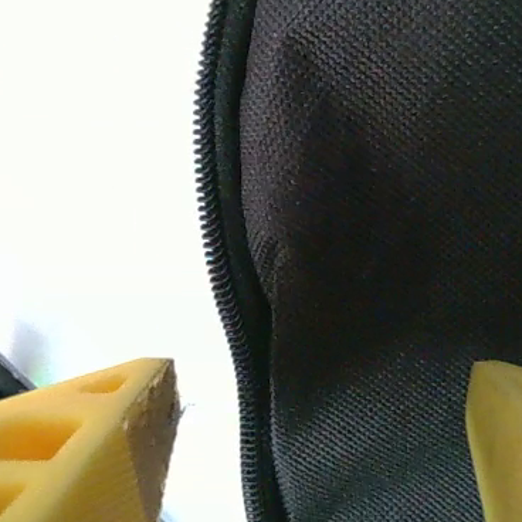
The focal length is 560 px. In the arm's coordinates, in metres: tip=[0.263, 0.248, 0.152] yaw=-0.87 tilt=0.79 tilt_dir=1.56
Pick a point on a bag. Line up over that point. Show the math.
Bag: pixel (485, 85)
Going straight down, the gripper lands at: (344, 375)
Gap right in the image ~ 0.027 m
Gap up in the image ~ 0.048 m
Image right, in the arm's axes = (cos(yaw), sin(yaw)) = (cos(-0.87), sin(-0.87)) = (0.645, -0.764)
Image up, in the arm's axes = (-sin(yaw), cos(yaw)) = (0.764, 0.645)
Move = gap right * image right + gap up * image up = 0.027 * (0.645, -0.764) + 0.048 * (0.764, 0.645) = (0.054, 0.010) m
Target = tip + move = (0.263, 0.248) + (0.054, 0.010) = (0.317, 0.258) m
Length of the move = sqrt(0.054**2 + 0.010**2) = 0.055 m
Lined up before moving (within 0.02 m)? 0.055 >= 0.02, so no
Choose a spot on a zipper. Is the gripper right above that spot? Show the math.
Zipper: pixel (258, 477)
Going straight down, the gripper lands at: (344, 375)
Gap right in the image ~ -0.017 m
Gap up in the image ~ -0.022 m
Image right, in the arm's axes = (cos(yaw), sin(yaw)) = (cos(-0.87), sin(-0.87)) = (0.645, -0.764)
Image up, in the arm's axes = (-sin(yaw), cos(yaw)) = (0.764, 0.645)
Move = gap right * image right + gap up * image up = -0.017 * (0.645, -0.764) + (-0.022) * (0.764, 0.645) = (-0.028, -0.001) m
Target = tip + move = (0.263, 0.248) + (-0.028, -0.001) = (0.235, 0.247) m
Length of the move = sqrt((-0.028)**2 + (-0.001)**2) = 0.028 m
Lined up (within 0.02 m)? 0.028 >= 0.02, so no
